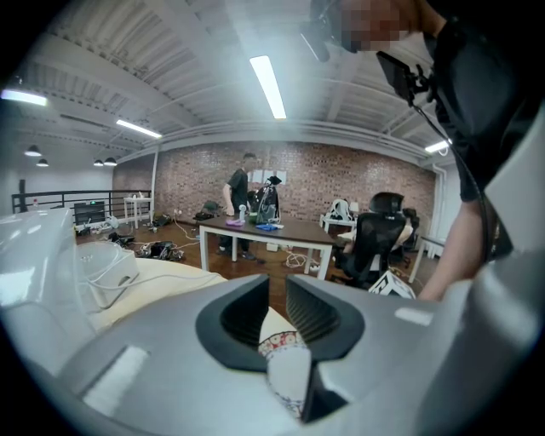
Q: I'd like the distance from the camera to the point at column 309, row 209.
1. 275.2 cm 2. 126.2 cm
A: 1
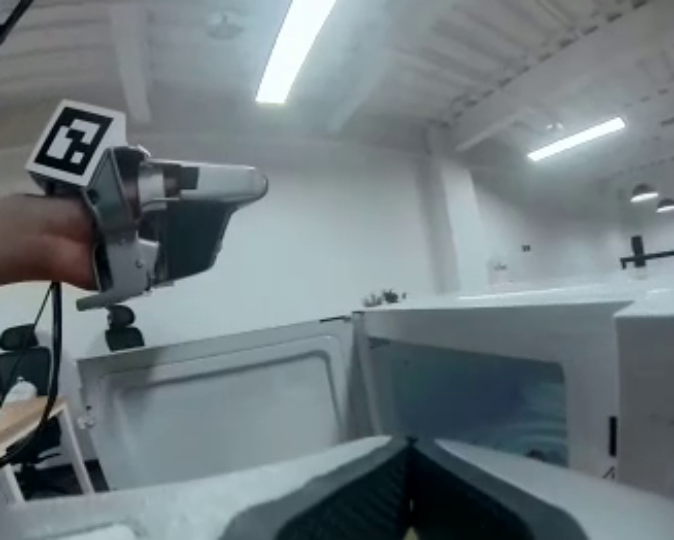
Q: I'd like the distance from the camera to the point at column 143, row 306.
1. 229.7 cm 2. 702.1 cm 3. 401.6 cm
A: 1
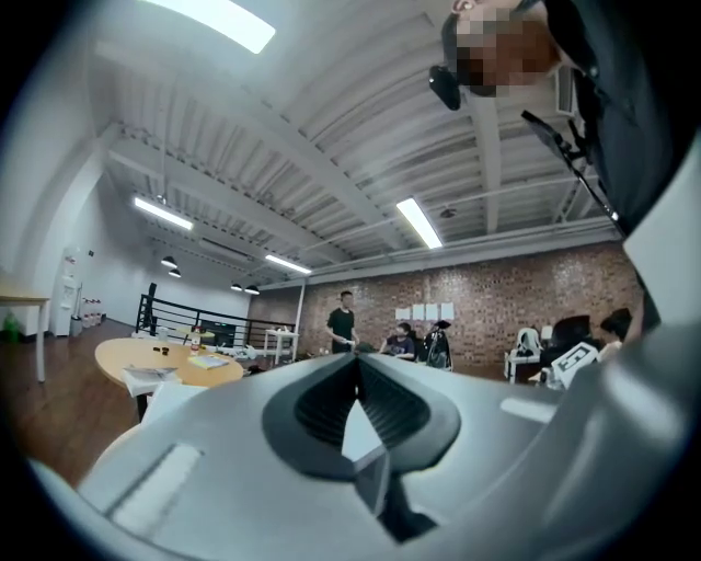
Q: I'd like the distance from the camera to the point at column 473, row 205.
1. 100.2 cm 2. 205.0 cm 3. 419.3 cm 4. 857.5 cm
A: 2
